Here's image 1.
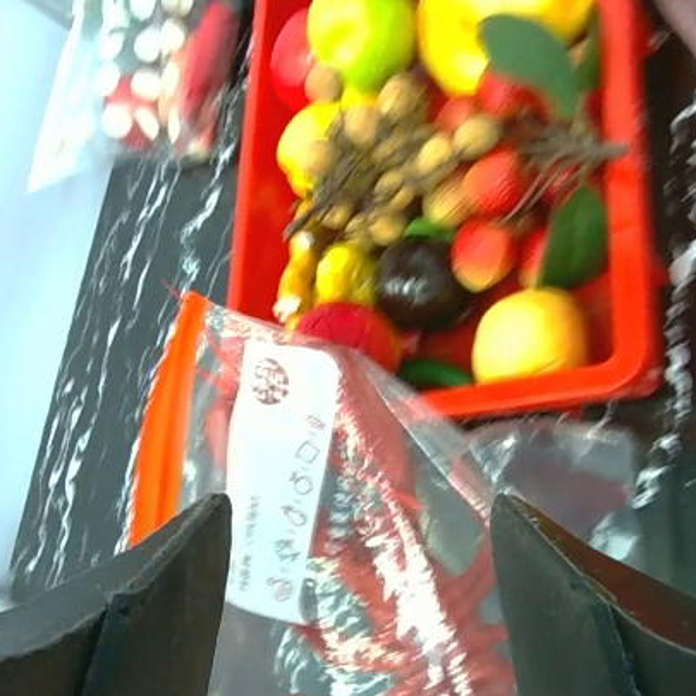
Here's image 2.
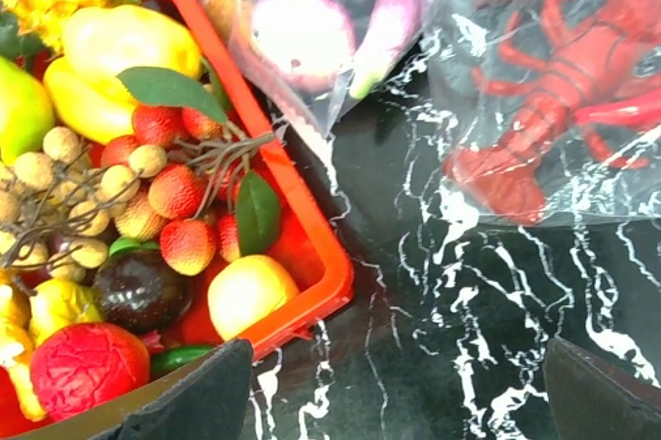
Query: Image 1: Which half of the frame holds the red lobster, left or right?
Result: right
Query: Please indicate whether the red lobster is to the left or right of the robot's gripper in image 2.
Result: right
